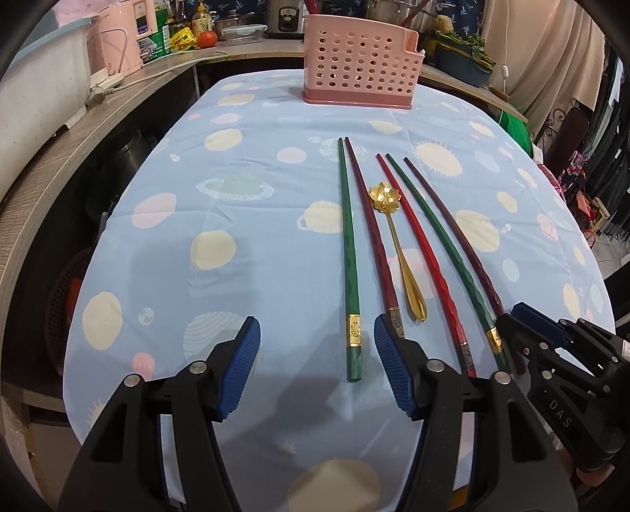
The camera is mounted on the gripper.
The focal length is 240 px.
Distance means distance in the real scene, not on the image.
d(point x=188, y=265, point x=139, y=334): 6.2cm
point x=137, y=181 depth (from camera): 20.2cm
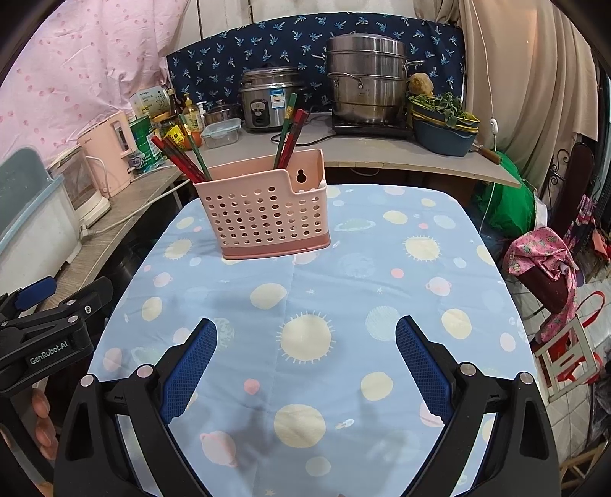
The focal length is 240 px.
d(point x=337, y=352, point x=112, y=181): 76.3cm
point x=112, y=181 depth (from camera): 51.2cm
